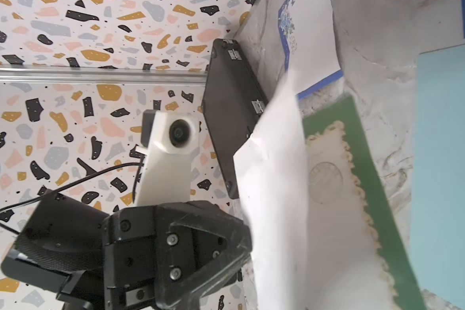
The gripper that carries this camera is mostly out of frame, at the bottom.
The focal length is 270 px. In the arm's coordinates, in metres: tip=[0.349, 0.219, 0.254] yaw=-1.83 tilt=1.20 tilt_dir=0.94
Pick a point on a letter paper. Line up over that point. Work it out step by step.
Letter paper: pixel (340, 207)
Spot straight below the gripper: (359, 275)
Offset right in the picture ~ -0.014 m
Offset up in the picture ~ 0.024 m
Picture right, in the arm's axes = (cos(yaw), sin(yaw)) = (cos(-1.83), sin(-1.83)) = (-0.256, -0.967)
Picture up, in the arm's axes = (-sin(yaw), cos(yaw)) = (0.967, -0.256)
Move = offset right * picture right + offset up * picture up = -0.014 * (-0.256, -0.967) + 0.024 * (0.967, -0.256) = (0.027, 0.007) m
New position = tip + move = (0.349, 0.219) + (0.027, 0.007) = (0.376, 0.226) m
Distance to move = sqrt(0.027**2 + 0.007**2) = 0.028 m
Lined up already (within 0.02 m)? 0.028 >= 0.02, so no
